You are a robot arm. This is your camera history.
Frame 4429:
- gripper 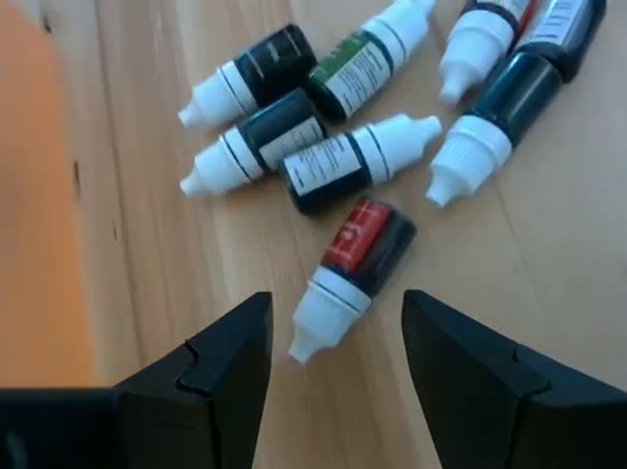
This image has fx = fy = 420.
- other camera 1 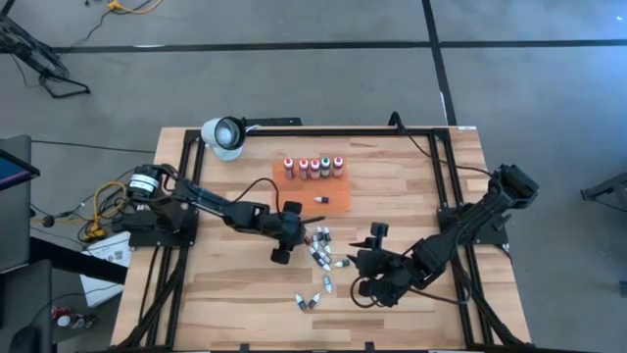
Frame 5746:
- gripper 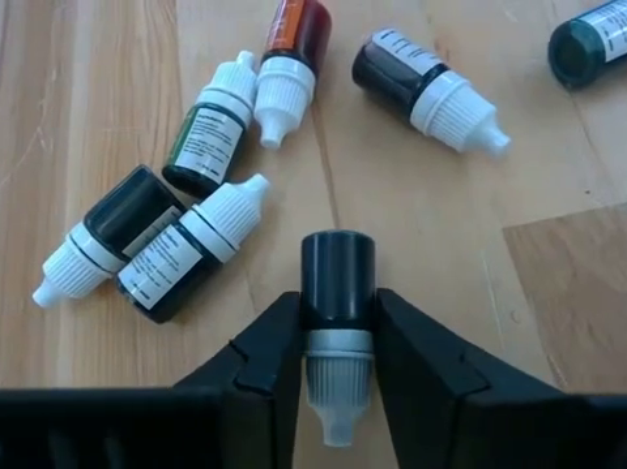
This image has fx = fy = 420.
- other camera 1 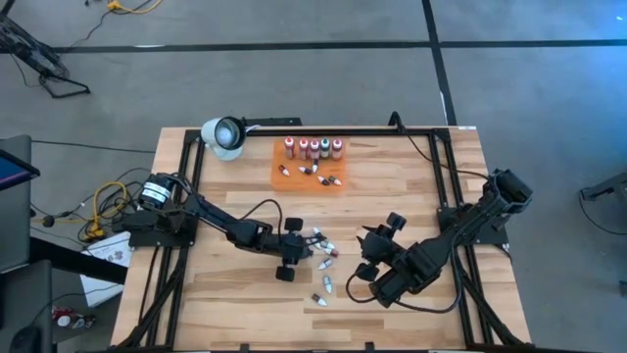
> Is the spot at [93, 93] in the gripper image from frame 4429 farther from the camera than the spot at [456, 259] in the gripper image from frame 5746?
Yes.
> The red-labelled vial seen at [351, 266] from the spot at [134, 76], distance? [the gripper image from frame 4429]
Approximately 4.6 inches.
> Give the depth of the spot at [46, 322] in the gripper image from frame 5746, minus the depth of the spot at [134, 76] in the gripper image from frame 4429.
-1.4 inches.
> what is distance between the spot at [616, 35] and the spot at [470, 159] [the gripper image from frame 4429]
Approximately 2.7 inches.
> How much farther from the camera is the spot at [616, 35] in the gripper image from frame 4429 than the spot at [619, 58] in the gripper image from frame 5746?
0.8 inches.
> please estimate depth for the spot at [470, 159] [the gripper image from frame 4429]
Approximately 4.6 inches.
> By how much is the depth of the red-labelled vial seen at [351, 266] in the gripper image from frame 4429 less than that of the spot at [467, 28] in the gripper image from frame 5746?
1.1 inches.
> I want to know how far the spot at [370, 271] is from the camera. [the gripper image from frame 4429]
Approximately 4.4 inches.
